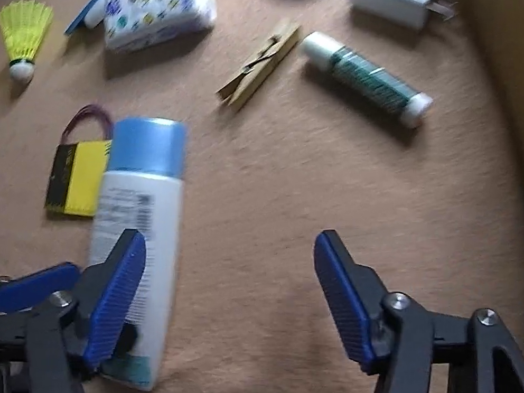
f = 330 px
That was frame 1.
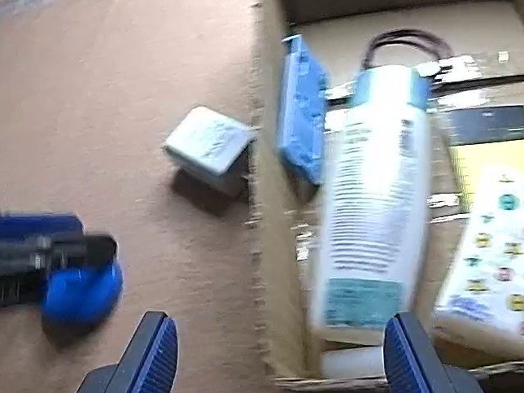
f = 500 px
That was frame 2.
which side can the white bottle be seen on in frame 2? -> right
